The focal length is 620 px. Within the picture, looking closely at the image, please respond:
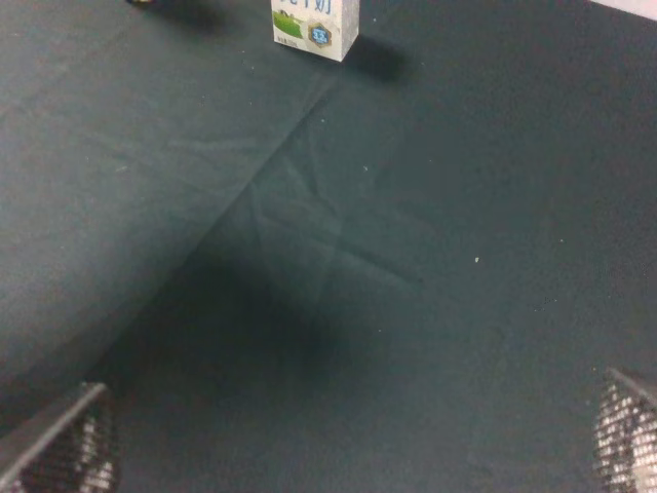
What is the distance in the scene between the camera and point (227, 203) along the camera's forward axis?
45.3cm

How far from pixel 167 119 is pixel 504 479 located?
0.356 meters

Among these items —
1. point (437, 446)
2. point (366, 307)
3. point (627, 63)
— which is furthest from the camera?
point (627, 63)

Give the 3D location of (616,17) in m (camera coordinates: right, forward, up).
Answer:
(0.264, 0.582, 0.212)

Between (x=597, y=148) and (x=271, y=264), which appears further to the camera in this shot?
(x=597, y=148)

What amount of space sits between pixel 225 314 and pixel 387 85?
24.8 centimetres

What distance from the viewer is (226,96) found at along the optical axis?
51.8 cm

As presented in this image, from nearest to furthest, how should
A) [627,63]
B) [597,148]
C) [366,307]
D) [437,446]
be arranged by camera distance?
[437,446] < [366,307] < [597,148] < [627,63]

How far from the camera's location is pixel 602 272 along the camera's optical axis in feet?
1.379

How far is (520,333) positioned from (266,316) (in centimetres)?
16.1

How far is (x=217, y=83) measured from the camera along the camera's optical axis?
0.526 metres

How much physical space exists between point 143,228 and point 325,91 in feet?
0.627

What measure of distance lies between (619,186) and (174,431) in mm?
353

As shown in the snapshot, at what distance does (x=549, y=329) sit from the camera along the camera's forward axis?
15.59 inches

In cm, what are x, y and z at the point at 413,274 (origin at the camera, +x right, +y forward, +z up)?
(5.5, 41.9, -1.8)

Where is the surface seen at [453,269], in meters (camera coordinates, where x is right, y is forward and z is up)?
(0.083, 0.421, -0.015)

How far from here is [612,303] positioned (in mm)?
407

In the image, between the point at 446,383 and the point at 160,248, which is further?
the point at 160,248

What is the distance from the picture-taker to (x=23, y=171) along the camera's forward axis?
468 mm

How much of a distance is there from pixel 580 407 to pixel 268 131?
297 mm

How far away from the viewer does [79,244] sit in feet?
1.414

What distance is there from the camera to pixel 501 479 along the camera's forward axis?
34.5 centimetres

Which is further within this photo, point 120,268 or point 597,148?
point 597,148
